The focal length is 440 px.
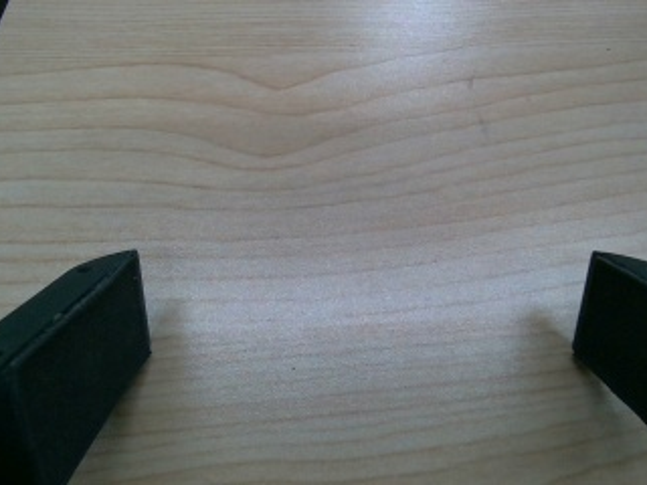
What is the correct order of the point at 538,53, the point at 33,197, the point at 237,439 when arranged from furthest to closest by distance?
the point at 538,53 > the point at 33,197 > the point at 237,439

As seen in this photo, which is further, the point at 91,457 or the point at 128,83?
the point at 128,83

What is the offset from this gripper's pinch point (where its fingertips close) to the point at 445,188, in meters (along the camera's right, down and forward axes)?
(0.023, -0.022, 0.001)

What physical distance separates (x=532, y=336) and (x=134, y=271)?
0.277ft

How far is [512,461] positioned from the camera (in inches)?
3.42

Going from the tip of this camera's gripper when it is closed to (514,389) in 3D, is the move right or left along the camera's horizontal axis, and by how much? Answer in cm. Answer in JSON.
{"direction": "right", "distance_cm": 3.1}

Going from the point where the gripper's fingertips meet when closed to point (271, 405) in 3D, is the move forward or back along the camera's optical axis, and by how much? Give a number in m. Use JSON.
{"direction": "back", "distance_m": 0.022}

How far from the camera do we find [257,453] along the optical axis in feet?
0.29

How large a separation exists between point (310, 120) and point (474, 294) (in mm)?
65

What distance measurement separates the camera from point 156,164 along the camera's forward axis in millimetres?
117

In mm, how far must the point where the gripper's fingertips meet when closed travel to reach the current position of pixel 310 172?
29

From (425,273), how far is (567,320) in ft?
0.11

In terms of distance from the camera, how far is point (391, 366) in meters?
0.10

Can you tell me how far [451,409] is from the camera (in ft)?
0.30

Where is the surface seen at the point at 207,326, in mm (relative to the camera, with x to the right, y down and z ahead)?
(-26, 19, 98)

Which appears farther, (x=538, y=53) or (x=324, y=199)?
(x=538, y=53)

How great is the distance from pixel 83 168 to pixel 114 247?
2.7 cm

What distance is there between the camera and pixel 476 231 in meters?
0.11

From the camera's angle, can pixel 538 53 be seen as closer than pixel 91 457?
No

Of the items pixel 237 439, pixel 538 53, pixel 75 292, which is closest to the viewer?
pixel 75 292

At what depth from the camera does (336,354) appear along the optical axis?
0.10m

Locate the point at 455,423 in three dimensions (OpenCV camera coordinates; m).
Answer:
(0.027, 0.037, 0.090)

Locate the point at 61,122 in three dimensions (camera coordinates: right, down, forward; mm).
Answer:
(-74, -34, 123)

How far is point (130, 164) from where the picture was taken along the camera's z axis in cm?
11.7

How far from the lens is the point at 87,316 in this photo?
0.07 meters

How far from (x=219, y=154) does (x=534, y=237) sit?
8.4cm

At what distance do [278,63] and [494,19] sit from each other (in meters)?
0.07
